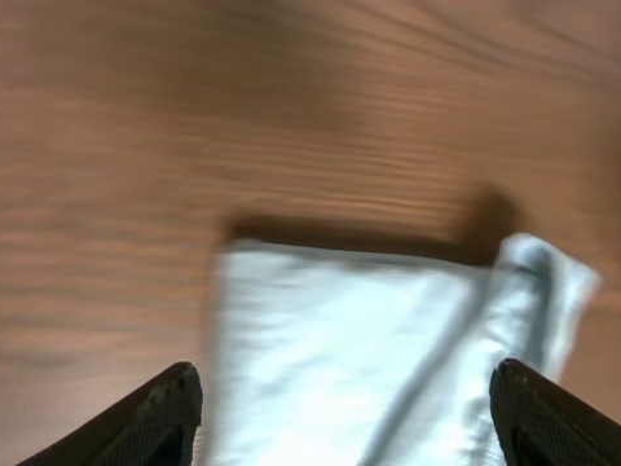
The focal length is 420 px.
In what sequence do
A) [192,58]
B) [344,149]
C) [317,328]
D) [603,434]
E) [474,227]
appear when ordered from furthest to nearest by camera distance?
1. [474,227]
2. [344,149]
3. [192,58]
4. [317,328]
5. [603,434]

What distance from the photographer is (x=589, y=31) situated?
1.107ft

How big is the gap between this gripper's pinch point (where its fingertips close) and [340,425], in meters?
0.152

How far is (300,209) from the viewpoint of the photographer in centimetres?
26.3

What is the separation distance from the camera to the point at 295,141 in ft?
0.864

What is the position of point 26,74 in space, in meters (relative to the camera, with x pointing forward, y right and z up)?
(0.224, -0.143, 0.080)

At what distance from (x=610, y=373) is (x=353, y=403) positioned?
0.259 meters

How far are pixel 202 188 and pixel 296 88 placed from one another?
0.085 meters

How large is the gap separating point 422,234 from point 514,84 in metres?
0.144

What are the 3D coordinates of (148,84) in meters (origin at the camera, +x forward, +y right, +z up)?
(0.240, -0.089, 0.082)

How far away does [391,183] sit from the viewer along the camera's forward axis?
0.923ft

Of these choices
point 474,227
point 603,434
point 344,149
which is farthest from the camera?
point 474,227

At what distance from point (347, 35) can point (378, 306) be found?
0.176 metres

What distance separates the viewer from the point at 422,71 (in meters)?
0.290

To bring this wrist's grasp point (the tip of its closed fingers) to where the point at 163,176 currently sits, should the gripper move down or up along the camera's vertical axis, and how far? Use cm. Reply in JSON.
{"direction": "up", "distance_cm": 6.5}

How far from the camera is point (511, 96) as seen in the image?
0.312 meters

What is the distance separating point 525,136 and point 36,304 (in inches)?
13.36

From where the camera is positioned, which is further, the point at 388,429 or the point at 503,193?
the point at 503,193

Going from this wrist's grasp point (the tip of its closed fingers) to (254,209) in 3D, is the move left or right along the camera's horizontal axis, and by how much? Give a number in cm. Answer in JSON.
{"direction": "left", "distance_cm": 4.1}

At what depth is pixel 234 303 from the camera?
0.734ft

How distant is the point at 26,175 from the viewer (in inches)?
8.79

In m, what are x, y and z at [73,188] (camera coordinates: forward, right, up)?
(0.229, -0.123, 0.023)

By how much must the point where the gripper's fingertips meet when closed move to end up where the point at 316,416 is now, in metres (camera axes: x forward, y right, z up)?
(0.130, -0.004, -0.064)

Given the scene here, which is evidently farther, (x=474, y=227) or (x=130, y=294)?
(x=474, y=227)

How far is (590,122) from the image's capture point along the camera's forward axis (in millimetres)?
336

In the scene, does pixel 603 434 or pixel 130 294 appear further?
pixel 130 294

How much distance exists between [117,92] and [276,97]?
0.286 feet
